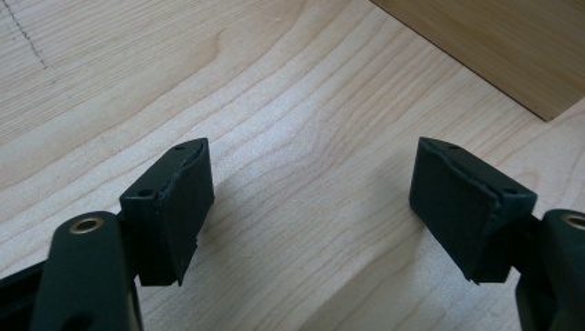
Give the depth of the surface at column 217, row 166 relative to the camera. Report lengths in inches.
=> approximately 4.3 in
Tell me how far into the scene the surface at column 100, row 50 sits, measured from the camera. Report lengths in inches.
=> approximately 5.3 in
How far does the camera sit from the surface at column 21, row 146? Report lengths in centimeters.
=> approximately 11.2 cm
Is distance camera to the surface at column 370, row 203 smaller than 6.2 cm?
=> nope
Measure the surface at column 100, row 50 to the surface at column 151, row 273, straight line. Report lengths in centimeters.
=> approximately 11.7 cm
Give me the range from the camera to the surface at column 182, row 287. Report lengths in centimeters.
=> approximately 9.2 cm
